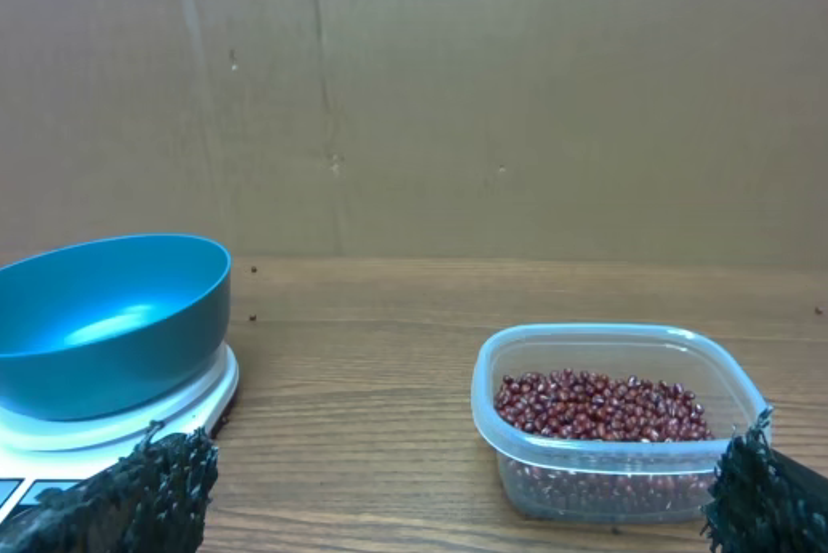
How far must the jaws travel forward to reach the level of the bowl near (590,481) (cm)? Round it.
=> 12
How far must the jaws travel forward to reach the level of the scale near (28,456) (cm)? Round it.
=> 16
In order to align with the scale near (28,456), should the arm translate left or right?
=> left
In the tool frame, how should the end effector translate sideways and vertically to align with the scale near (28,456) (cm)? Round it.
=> left by 26, down by 16
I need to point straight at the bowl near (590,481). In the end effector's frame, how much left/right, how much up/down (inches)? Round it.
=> right by 2, down by 5
